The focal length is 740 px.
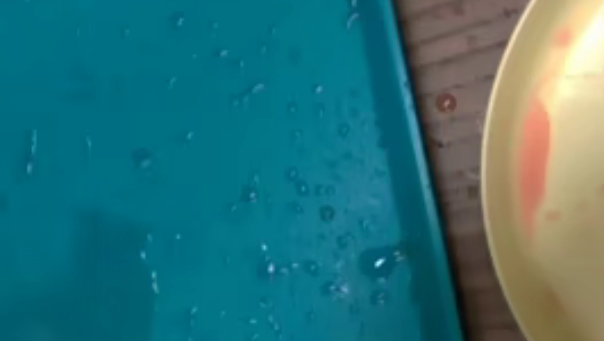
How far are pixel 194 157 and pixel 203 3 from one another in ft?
0.186

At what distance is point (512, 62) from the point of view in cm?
21.1

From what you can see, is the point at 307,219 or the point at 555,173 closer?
the point at 555,173

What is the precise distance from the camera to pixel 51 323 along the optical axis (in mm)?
294

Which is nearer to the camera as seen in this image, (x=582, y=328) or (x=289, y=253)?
(x=582, y=328)

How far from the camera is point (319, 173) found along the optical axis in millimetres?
258

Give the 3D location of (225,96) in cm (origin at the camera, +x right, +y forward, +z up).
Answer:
(-2.8, 26.8, 2.7)

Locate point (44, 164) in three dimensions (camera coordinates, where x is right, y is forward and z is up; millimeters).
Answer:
(-104, 293, 2)

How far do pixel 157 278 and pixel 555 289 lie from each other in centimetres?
14.2

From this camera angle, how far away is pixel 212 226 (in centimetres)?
27.1

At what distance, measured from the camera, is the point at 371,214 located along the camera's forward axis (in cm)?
25.3

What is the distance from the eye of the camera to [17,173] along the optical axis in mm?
297

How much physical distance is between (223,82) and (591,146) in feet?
0.412

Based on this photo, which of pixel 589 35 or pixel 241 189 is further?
pixel 241 189

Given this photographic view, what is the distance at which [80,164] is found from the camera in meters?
0.288

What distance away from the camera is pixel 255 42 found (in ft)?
0.866

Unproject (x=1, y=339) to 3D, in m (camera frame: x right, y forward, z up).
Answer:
(-0.127, 0.302, -0.071)

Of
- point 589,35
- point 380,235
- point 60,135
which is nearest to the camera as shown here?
point 589,35

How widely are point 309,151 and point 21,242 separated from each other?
12.9 centimetres

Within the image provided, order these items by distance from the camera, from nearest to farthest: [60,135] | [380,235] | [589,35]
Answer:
[589,35], [380,235], [60,135]

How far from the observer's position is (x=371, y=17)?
9.77 inches

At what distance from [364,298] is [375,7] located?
0.322 feet

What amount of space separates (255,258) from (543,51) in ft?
0.393
